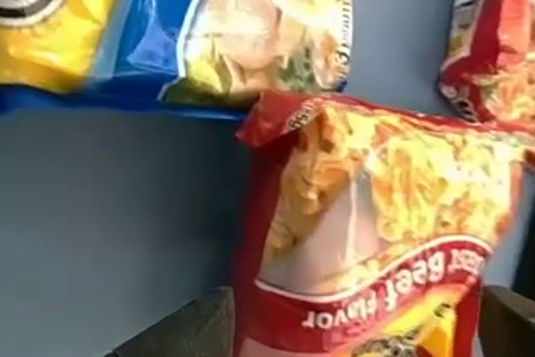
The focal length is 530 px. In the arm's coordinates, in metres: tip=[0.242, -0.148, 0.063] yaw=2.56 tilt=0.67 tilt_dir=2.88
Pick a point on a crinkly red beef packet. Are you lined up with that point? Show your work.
Crinkly red beef packet: at (363, 267)
Spot straight below the gripper: (294, 284)
Offset right in the picture ≈ 0.018 m
Offset up in the picture ≈ 0.002 m
Picture right, in the arm's axes = (cos(yaw), sin(yaw)) = (cos(2.56), sin(2.56)) = (-0.836, 0.549)
Picture up, in the arm's axes = (-sin(yaw), cos(yaw)) = (-0.549, -0.836)
Move = offset right × picture right + offset up × picture up = 0.018 × (-0.836, 0.549) + 0.002 × (-0.549, -0.836) = (-0.016, 0.008) m
New position = tip + move = (0.242, -0.148) + (-0.016, 0.008) = (0.226, -0.140) m
Length of the move = √((-0.016)² + 0.008²) = 0.018 m
Lined up (within 0.02 m)? 0.018 < 0.02, so yes
